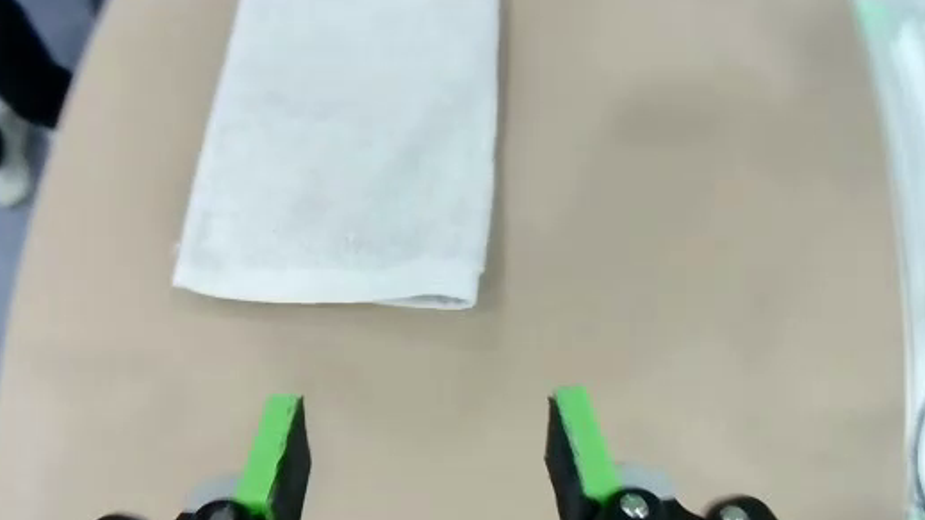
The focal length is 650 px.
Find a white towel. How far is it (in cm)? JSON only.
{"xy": [344, 184], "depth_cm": 38.1}
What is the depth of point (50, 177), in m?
0.382
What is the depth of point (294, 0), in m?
0.420
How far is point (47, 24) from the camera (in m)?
1.497
